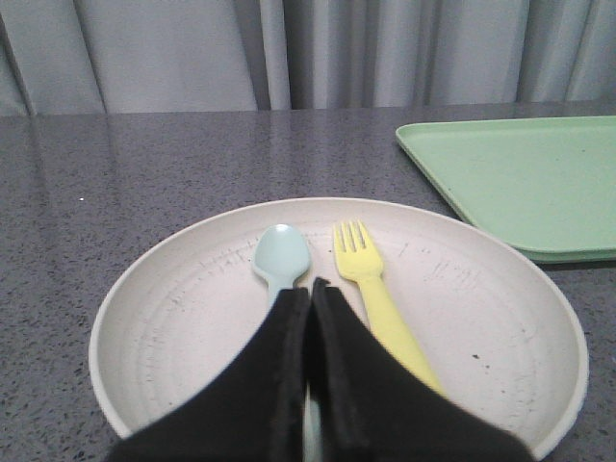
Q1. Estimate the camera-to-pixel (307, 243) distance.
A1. approx. 293 mm

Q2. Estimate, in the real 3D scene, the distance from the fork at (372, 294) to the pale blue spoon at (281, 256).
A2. approx. 61 mm

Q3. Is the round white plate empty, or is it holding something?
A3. Holding utensils

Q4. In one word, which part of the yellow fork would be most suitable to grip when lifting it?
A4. Handle

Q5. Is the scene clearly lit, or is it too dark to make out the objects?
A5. Clearly lit

